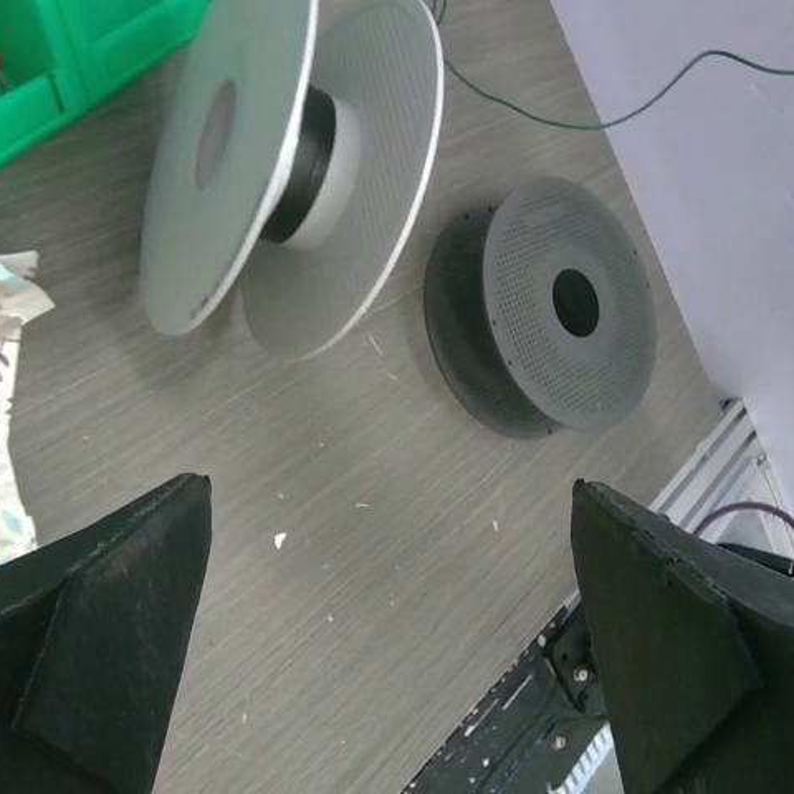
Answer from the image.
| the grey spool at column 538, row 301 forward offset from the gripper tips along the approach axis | 31 cm |
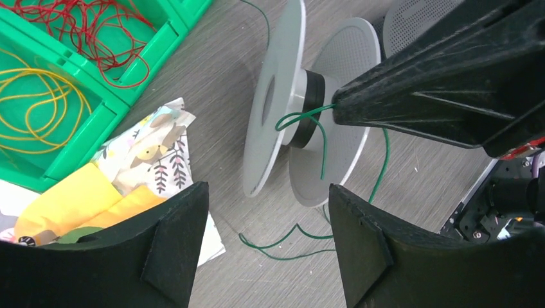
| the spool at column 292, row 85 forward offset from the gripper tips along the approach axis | 8 cm |
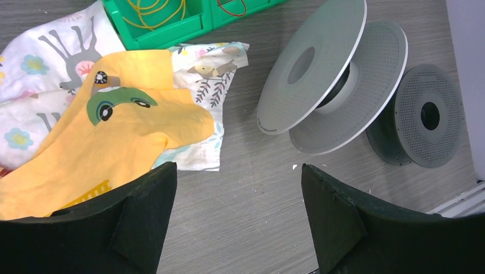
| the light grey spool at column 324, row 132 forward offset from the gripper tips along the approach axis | 13 cm |
